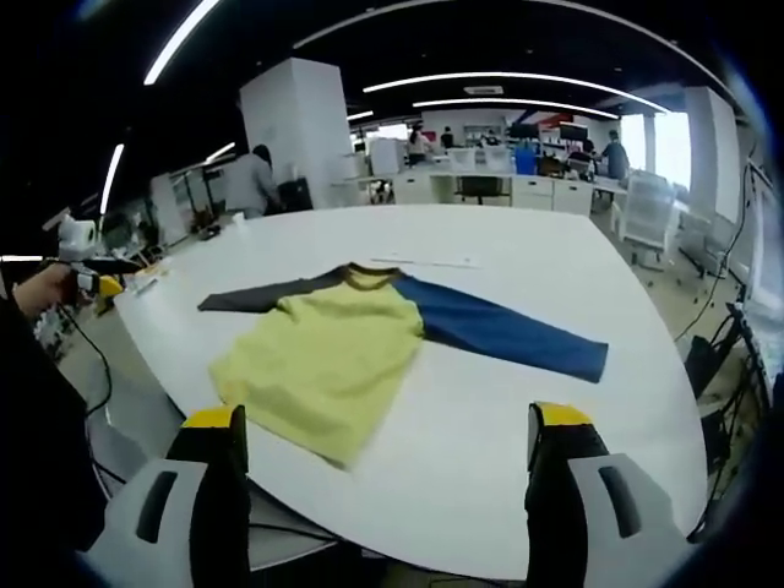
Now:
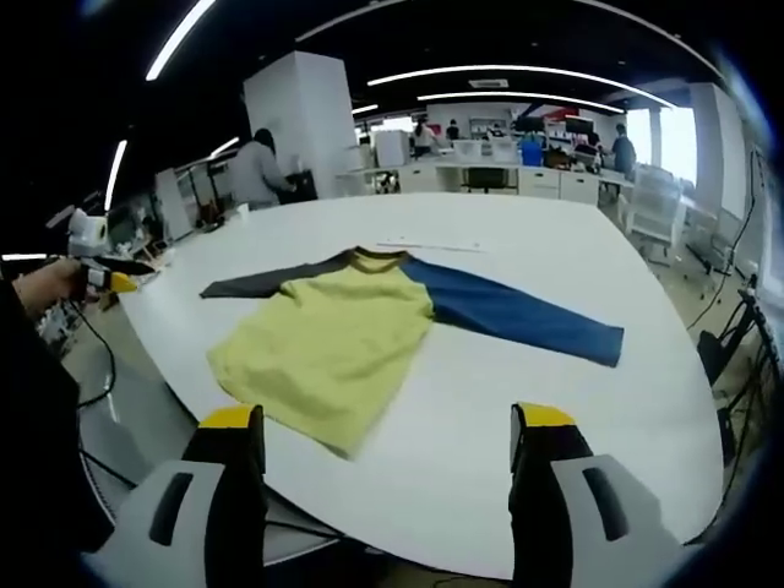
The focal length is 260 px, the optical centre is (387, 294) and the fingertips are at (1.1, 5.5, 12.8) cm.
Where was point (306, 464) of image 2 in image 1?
[306, 475]
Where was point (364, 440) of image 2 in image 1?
[361, 454]
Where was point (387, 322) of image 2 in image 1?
[379, 340]
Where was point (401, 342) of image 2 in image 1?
[392, 360]
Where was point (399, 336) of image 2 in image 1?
[391, 354]
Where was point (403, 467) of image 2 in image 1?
[397, 478]
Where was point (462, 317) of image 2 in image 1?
[451, 336]
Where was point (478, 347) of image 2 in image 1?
[467, 365]
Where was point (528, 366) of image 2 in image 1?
[514, 383]
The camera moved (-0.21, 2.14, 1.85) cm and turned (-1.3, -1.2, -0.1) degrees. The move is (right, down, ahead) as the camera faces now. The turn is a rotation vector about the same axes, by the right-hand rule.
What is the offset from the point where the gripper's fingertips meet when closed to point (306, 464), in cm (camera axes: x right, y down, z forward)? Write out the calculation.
Match in image 1: (306, 475)
Lens distortion: too large to triangulate
Estimated depth ≈ 21.8 cm
Right of the camera ≈ -8.3 cm
Down from the camera ≈ 17.7 cm
Offset = (right, down, depth) - fingertips = (-8.3, 17.7, 21.8) - (1.1, 5.5, 12.8) = (-9.4, 12.2, 9.0) cm
Between the fingers? no
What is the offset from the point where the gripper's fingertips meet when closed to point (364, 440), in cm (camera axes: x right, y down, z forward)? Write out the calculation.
Match in image 1: (361, 454)
Lens distortion: too large to triangulate
Estimated depth ≈ 23.9 cm
Right of the camera ≈ -2.4 cm
Down from the camera ≈ 15.2 cm
Offset = (right, down, depth) - fingertips = (-2.4, 15.2, 23.9) - (1.1, 5.5, 12.8) = (-3.5, 9.7, 11.1) cm
Between the fingers? no
